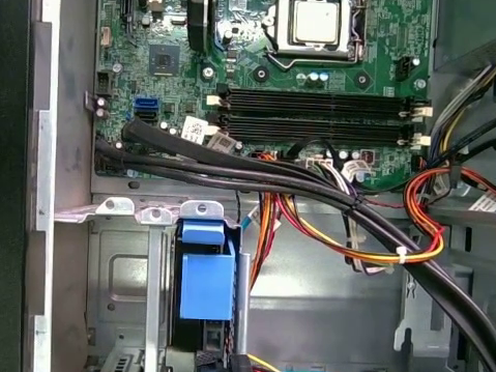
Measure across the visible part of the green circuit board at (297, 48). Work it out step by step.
Actual span ≈ 24.6 cm
Edge pixels: (99, 48), (430, 48)
Span in pixels = 430 - 99 = 331 px
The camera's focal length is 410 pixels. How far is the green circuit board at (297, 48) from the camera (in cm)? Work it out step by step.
Distance from the camera = focal length × actual span / span in pixels = 410 × 24.6 / 331 = 30.5 cm
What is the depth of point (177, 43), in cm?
30.0
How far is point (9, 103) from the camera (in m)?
0.14
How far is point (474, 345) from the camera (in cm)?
20.5
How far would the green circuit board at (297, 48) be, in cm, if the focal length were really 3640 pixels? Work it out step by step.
Distance from the camera = focal length × actual span / span in pixels = 3640 × 24.6 / 331 = 270.5 cm
